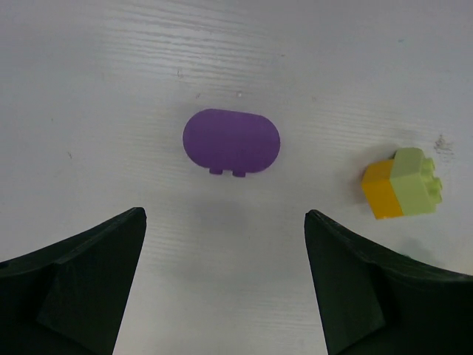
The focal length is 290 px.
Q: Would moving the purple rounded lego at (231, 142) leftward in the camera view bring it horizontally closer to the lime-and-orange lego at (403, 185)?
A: no
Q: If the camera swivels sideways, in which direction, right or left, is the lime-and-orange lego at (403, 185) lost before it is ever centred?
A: left
